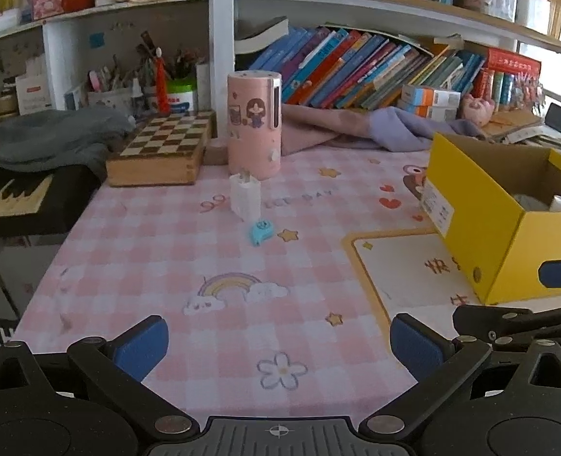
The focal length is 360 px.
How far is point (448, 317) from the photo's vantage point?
331 millimetres

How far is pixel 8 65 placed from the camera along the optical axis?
805 mm

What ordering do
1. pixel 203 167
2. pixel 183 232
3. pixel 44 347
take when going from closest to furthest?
1. pixel 44 347
2. pixel 183 232
3. pixel 203 167

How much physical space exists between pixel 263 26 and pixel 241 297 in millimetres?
621

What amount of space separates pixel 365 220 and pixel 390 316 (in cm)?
17.6

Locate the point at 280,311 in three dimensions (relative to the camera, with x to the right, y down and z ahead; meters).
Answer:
(0.000, 0.079, 0.339)

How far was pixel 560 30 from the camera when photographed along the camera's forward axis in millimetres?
681

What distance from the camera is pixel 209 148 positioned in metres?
0.65

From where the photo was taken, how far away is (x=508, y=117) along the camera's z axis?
0.76m

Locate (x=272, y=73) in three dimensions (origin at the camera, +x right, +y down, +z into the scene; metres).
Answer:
(-0.013, -0.237, 0.522)

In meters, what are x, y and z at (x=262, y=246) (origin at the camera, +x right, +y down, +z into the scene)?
(-0.021, 0.022, 0.426)

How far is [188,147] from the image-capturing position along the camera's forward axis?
556 millimetres

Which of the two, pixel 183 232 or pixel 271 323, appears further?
pixel 183 232

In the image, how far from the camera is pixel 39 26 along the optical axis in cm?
60.1

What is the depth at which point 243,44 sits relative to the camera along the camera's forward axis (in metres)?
0.68

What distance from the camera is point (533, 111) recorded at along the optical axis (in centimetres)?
77.3

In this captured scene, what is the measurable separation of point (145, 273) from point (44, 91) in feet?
2.18

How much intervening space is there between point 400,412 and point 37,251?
112.1cm

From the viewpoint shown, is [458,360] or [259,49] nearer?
[458,360]

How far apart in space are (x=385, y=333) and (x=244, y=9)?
87.5 centimetres

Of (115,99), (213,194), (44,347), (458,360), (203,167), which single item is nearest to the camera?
(458,360)

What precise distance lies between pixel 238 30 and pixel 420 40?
497mm
